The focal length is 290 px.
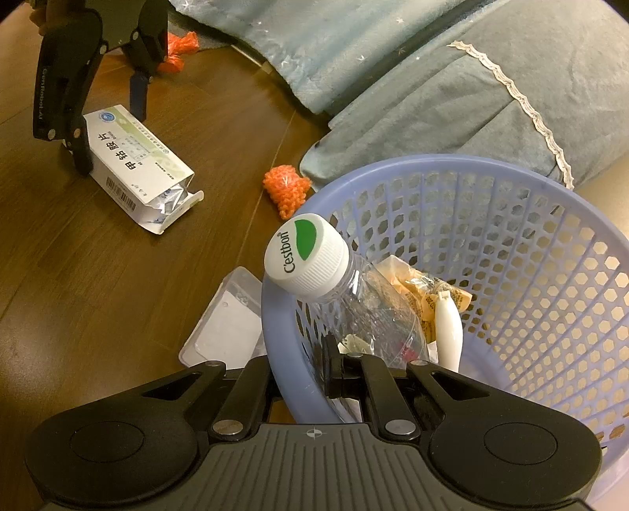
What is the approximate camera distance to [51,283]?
0.406ft

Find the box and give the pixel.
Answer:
[133, 157]

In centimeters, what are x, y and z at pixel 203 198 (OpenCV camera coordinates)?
(-9.0, -7.3, 25.4)

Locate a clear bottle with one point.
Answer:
(354, 307)

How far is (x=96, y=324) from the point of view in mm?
136

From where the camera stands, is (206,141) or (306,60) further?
(306,60)

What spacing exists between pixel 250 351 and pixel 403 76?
1.434ft

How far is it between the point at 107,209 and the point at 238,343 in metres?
0.14

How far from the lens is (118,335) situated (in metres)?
0.14

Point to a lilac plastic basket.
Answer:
(471, 173)

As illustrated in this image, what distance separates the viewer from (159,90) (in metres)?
0.30

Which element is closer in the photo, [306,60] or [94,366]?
[94,366]

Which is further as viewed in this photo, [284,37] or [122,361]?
[284,37]

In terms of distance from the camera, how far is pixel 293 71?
1.765 feet

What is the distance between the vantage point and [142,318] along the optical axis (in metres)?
0.16

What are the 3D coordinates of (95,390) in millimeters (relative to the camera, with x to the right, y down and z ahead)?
(-109, 61, 116)

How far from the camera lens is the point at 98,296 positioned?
0.14 m

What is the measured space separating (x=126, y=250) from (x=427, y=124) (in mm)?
442

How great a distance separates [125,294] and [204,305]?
0.06m

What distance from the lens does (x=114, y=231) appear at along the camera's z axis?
0.567 ft
